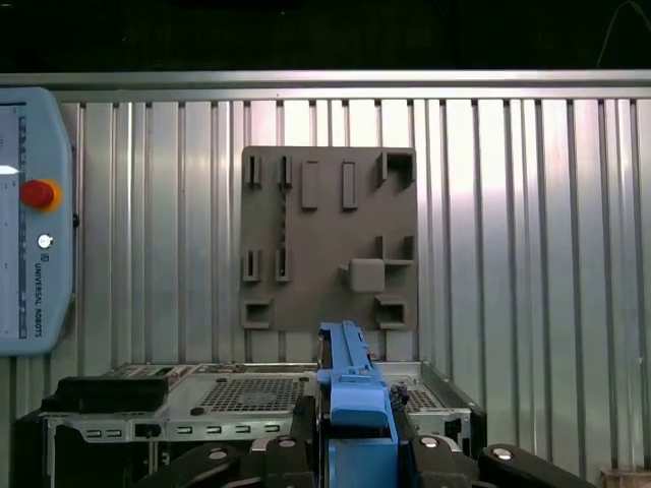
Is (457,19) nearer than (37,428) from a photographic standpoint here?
No

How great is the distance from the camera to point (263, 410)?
12.66 inches

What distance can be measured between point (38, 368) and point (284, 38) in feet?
3.896

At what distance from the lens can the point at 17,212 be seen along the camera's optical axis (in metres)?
0.438

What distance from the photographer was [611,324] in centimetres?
48.2

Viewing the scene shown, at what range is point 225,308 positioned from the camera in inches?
18.61

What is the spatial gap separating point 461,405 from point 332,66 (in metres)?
1.209

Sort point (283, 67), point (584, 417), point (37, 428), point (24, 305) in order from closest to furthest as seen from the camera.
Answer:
point (37, 428) < point (24, 305) < point (584, 417) < point (283, 67)

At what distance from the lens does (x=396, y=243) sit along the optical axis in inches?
18.54

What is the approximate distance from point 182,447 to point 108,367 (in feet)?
0.459

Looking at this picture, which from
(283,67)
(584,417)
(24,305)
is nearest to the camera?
(24,305)

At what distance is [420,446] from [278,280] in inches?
13.56

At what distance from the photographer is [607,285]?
483 mm

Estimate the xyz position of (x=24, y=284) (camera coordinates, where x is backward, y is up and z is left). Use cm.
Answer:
(-43.6, -3.8, 32.8)

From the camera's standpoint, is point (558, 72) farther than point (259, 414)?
Yes

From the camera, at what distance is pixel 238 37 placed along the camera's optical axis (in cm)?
129.3

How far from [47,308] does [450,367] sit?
458mm

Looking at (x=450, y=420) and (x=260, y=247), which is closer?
(x=450, y=420)

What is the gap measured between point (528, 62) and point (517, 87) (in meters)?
1.043

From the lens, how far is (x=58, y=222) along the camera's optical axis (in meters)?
0.432

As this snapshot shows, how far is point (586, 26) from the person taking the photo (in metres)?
1.355

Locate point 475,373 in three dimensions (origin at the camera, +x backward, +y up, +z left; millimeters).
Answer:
(-479, -148, -181)

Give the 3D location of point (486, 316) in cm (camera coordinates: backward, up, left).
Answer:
(-48.1, -8.0, -19.4)
